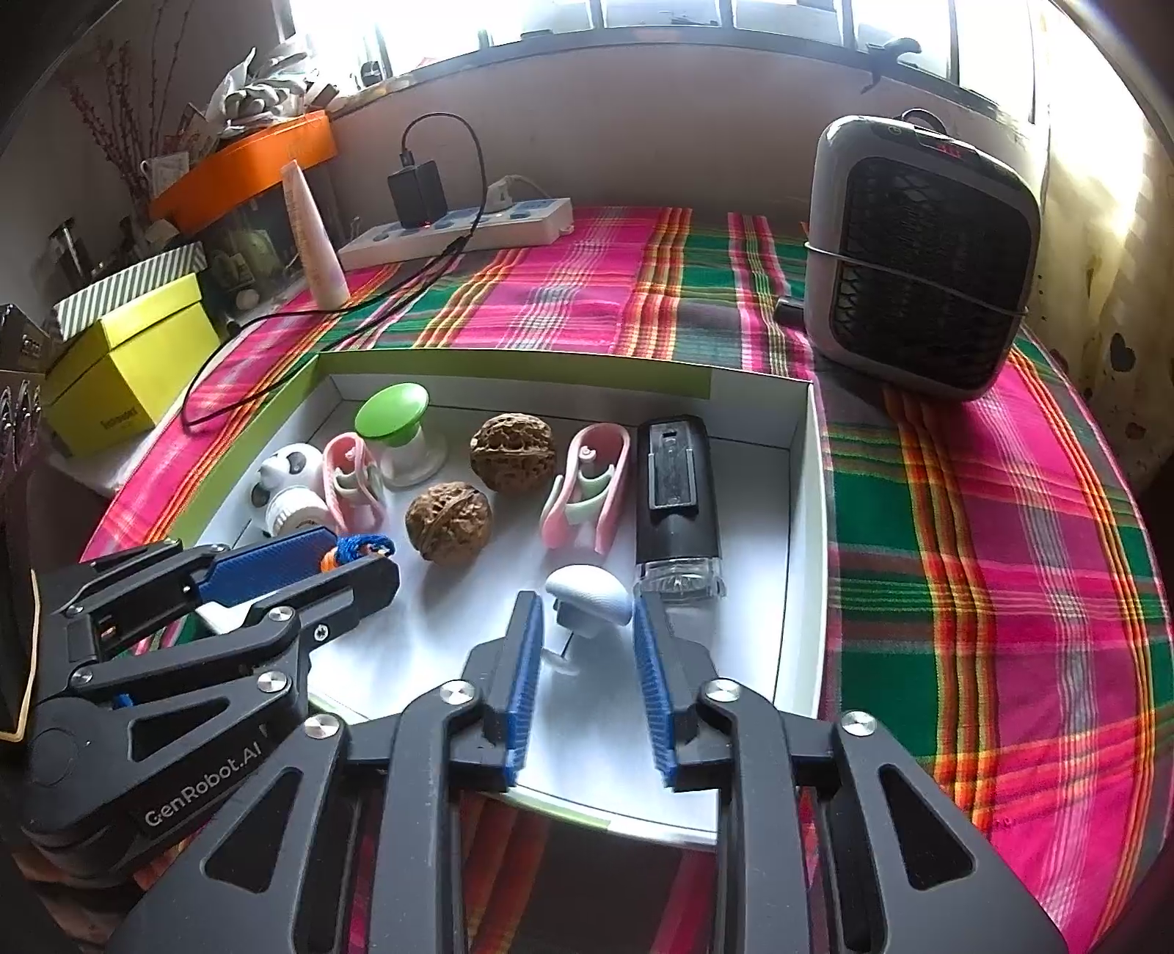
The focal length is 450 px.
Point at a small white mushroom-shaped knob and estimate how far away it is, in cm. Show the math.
Pixel: (593, 601)
Endpoints: (555, 609), (623, 585)
Size in pixels = √((623 - 555)² + (609 - 585)²) = 72 px
Actual size ≈ 2.0 cm
Depth = focal length · actual size / size in pixels = 450 · 2.0 / 72 = 12.5 cm
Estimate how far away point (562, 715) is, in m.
0.119
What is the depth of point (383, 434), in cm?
16.1
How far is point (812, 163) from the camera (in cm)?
34.4
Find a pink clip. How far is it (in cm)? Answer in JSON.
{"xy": [352, 481], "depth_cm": 17.0}
